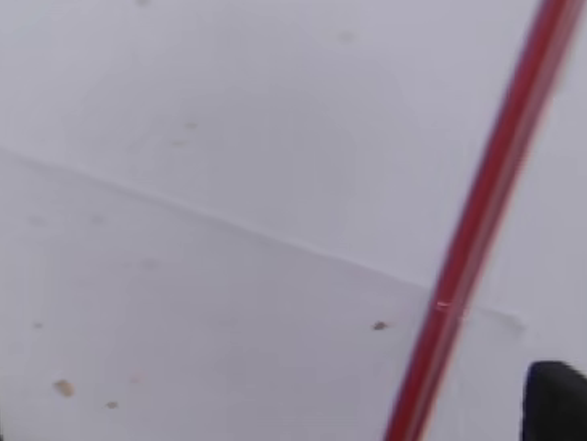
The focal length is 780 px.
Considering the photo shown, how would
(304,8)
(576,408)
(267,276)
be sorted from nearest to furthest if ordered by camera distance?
(576,408)
(304,8)
(267,276)

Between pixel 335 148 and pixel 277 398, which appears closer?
pixel 335 148

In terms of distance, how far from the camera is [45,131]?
20.7cm

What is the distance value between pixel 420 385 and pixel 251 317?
5.5 centimetres

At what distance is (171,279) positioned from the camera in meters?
0.222

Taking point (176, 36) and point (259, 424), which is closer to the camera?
point (176, 36)

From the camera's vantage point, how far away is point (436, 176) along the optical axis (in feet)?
0.711

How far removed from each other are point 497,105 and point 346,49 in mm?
43

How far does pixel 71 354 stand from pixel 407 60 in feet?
0.414

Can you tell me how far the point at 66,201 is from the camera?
213mm

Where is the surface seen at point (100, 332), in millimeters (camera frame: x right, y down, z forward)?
(-56, 32, 226)

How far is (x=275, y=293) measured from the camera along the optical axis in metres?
0.225

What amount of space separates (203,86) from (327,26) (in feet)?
0.118

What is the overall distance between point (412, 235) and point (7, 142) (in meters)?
0.114

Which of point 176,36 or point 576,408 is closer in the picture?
point 576,408

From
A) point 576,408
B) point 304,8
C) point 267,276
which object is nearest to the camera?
point 576,408

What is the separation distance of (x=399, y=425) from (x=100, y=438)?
9.0 cm

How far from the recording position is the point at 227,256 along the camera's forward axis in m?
0.221

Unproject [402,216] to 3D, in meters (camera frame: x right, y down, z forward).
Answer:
(0.030, -0.001, 0.220)

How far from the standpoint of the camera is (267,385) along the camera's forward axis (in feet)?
0.766

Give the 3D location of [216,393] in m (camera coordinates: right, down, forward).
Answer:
(-0.023, 0.051, 0.233)

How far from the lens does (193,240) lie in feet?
0.718

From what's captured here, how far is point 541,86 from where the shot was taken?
0.211 m
